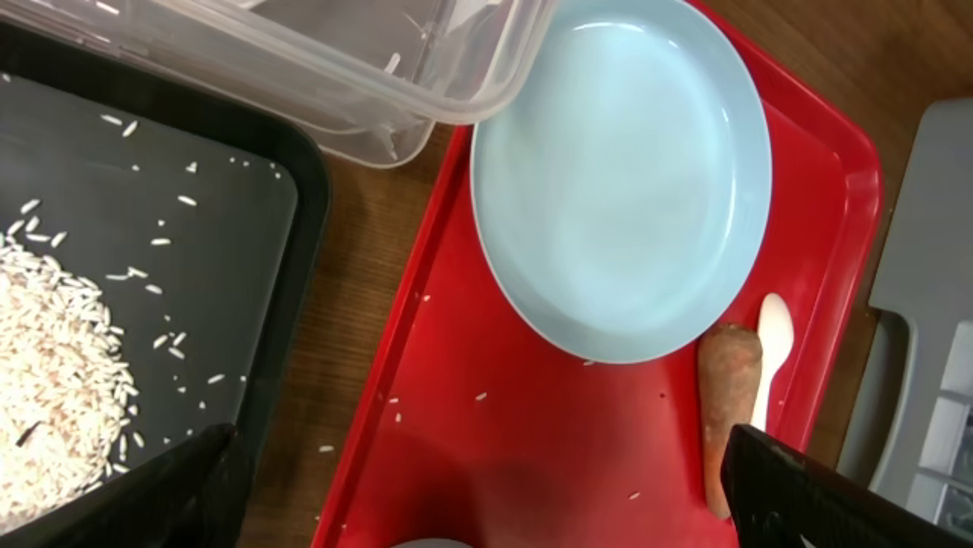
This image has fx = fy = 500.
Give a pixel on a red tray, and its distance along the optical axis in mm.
(455, 426), 243 mm

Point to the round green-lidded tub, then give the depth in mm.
round green-lidded tub not found

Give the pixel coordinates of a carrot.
(730, 411)

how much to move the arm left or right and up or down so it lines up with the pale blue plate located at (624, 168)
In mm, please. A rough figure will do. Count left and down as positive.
(-74, -7)

